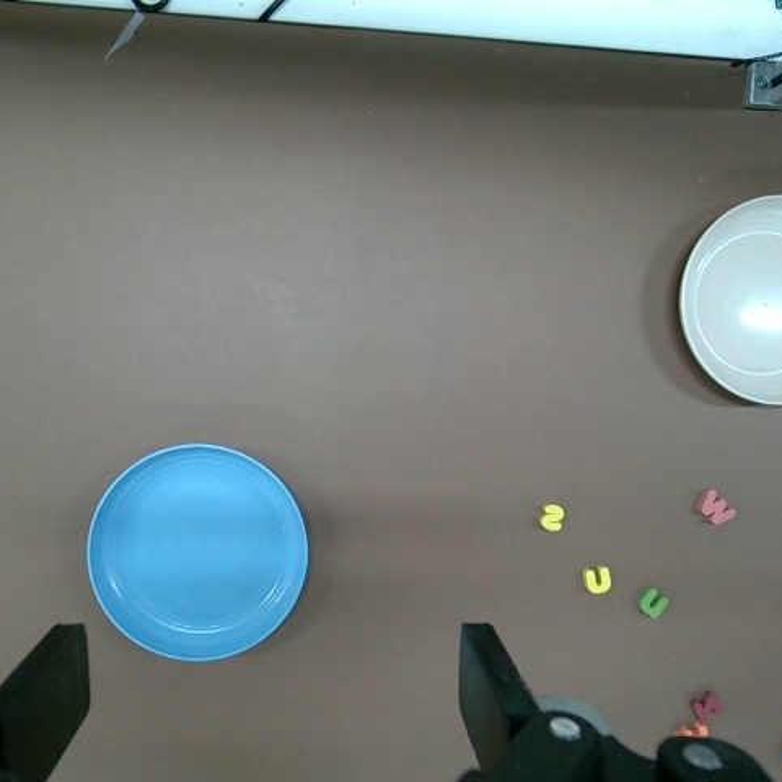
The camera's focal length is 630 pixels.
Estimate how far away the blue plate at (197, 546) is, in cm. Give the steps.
Actual size ≈ 19.8 cm
Opposite edges: (88, 553), (307, 553)
Size in the image = 307 - 88 = 219 px
Distance = focal length × actual size / size in the image = 630 × 19.8 / 219 = 57.0 cm
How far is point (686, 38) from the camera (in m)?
0.58
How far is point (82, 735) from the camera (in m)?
0.59
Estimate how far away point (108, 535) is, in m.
0.58
